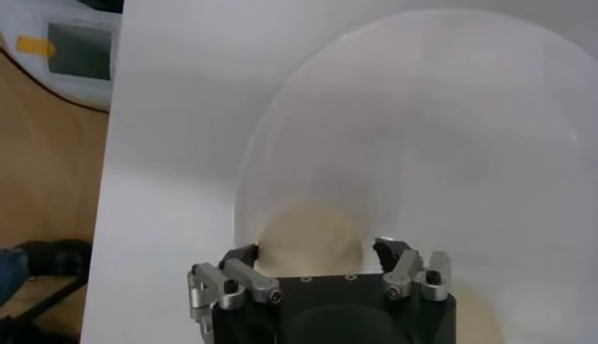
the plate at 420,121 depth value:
24.5 cm
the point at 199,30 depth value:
25.1 cm
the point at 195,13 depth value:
25.1 cm
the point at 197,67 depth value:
25.1 cm
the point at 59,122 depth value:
95.3 cm
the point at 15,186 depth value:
96.1 cm
